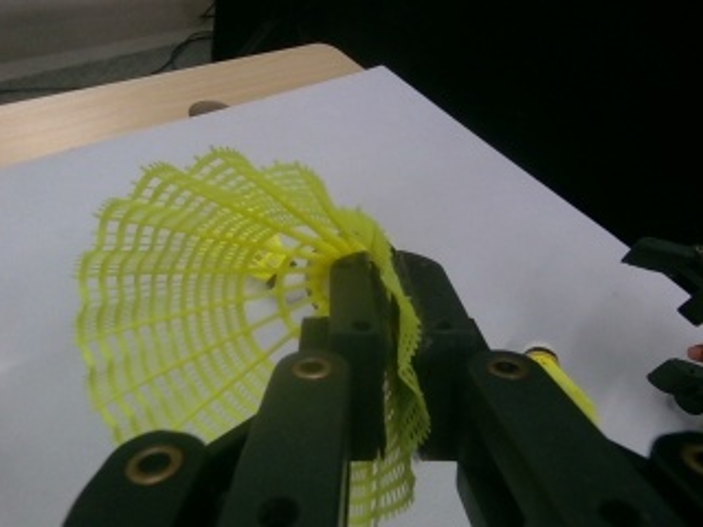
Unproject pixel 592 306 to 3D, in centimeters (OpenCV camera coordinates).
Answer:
(22.1, 3.9, 44.3)

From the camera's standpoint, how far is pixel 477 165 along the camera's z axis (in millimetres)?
536

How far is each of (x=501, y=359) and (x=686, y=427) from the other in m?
0.413

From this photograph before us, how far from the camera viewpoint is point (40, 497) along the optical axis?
0.232 m

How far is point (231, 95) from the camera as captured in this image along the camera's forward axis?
52.9 centimetres

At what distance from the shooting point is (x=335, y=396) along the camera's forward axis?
6.7 cm

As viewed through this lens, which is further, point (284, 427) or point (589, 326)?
point (589, 326)

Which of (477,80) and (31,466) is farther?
(477,80)

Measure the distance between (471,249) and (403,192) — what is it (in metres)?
0.086

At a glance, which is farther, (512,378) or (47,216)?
(47,216)

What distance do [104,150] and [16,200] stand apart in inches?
3.22

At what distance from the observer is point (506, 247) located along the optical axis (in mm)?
463

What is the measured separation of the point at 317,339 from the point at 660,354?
1.463 ft

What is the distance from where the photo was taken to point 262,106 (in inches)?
19.42

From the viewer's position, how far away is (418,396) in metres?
0.080

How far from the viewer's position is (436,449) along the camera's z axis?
80 millimetres

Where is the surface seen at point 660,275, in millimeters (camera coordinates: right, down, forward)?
(319, 12, 500)
